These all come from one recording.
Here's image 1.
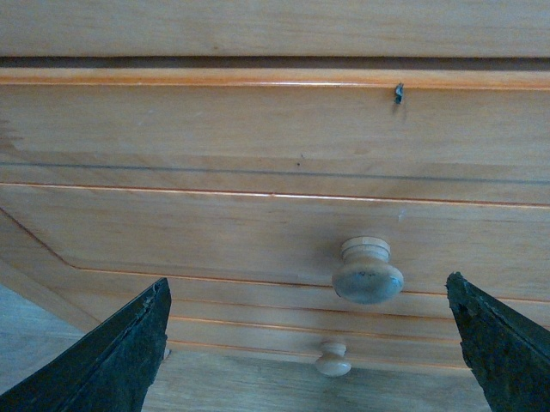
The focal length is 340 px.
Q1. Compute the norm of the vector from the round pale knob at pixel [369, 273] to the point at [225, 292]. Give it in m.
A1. 0.095

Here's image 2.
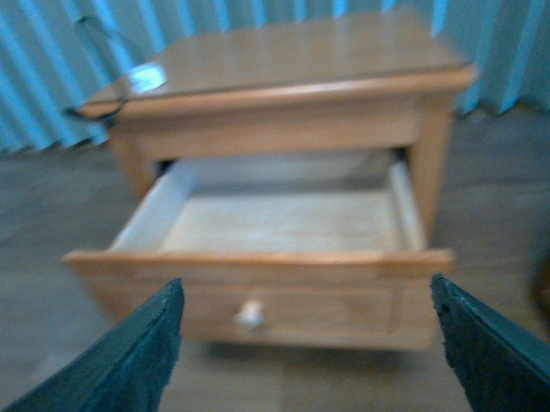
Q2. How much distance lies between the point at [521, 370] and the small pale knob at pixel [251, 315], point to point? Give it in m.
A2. 0.296

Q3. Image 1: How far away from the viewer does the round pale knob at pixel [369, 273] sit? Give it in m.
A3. 0.120

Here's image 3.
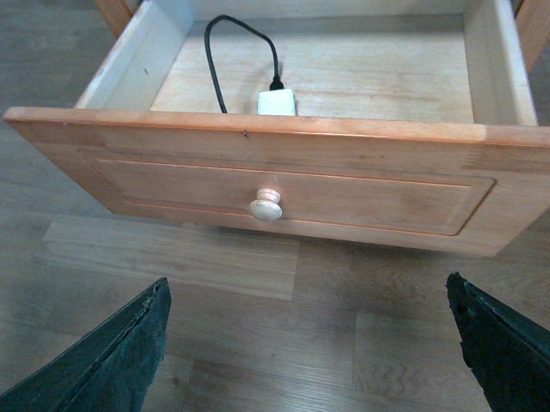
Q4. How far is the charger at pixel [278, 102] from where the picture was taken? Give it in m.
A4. 0.338

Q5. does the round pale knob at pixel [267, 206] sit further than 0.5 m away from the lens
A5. No

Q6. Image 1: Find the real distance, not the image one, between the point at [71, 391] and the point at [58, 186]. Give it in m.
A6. 0.088

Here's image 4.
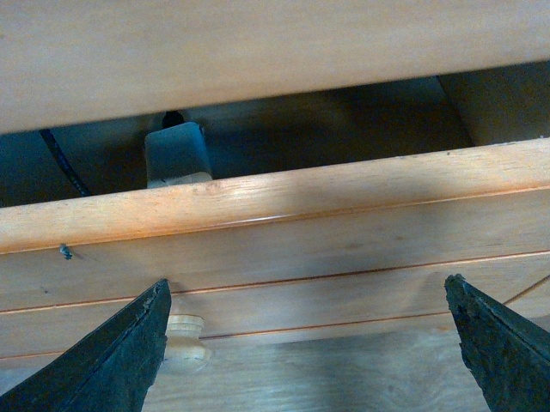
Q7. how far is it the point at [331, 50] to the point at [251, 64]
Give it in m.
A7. 0.021

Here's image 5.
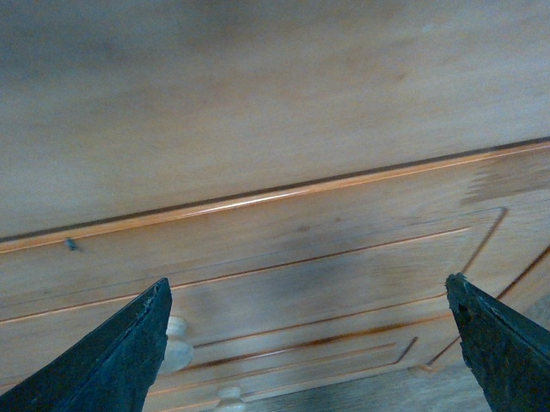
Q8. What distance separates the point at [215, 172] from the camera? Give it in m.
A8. 0.085

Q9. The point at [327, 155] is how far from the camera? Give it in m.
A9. 0.086

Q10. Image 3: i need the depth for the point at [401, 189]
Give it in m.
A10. 0.225

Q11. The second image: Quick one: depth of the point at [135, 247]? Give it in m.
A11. 0.438

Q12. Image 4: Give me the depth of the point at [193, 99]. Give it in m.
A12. 0.099

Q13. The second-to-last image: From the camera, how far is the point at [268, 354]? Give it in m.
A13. 0.442

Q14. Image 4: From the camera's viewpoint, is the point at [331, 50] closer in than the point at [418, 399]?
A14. Yes

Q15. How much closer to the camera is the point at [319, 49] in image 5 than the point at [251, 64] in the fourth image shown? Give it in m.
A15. 0.027

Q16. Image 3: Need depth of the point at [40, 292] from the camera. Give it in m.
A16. 0.640

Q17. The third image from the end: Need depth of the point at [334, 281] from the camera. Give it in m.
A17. 0.563

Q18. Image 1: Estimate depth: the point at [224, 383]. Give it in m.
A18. 0.406

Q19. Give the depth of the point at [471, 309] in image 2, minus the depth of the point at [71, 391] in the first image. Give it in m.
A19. 0.023

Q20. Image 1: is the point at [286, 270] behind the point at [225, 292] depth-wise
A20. No

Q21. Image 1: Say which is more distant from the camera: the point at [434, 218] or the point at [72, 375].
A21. point at [434, 218]

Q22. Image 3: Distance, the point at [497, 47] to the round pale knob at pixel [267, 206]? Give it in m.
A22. 0.226

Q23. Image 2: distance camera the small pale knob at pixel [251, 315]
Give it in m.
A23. 0.345

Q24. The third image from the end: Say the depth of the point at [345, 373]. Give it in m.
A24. 0.497

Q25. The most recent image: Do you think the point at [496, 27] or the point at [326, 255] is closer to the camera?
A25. point at [496, 27]

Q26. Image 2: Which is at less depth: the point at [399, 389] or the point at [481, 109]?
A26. point at [399, 389]

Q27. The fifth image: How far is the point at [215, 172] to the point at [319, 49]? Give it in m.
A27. 0.038

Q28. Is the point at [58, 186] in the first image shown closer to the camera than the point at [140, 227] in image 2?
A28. Yes

